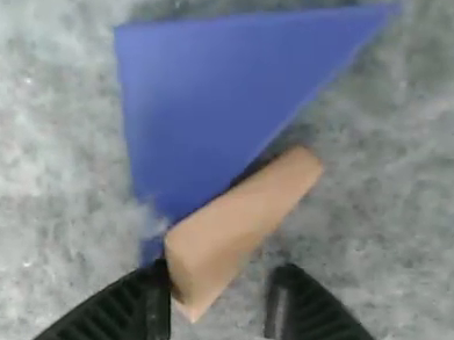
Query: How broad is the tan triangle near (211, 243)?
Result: 0.014 metres wide.
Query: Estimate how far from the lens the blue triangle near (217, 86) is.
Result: Maybe 0.095 metres.
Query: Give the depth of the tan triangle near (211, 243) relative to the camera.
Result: That's 0.107 metres.
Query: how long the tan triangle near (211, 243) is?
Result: around 0.040 metres
